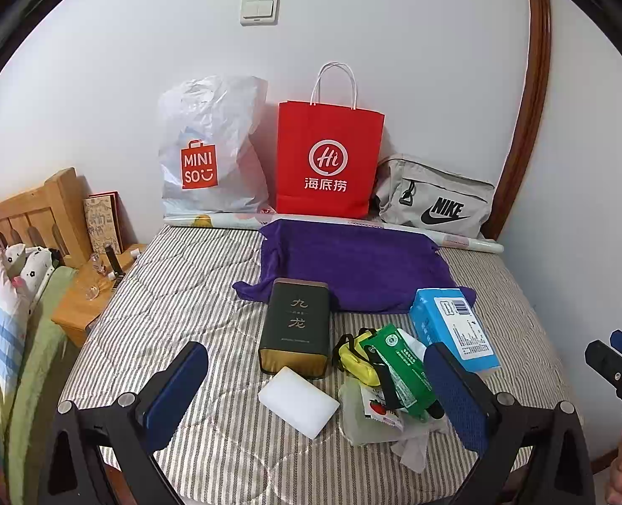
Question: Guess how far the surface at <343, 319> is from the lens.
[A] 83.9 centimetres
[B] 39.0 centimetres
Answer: B

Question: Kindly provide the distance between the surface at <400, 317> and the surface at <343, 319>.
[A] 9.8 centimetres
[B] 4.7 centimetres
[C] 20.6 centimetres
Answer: A

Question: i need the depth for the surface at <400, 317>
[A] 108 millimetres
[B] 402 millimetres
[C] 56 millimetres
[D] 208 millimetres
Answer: B

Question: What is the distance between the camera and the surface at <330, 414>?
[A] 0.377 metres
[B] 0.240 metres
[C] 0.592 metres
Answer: B

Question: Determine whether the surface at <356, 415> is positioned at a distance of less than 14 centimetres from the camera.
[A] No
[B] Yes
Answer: A

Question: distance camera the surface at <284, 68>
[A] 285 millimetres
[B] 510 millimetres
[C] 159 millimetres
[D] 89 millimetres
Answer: B

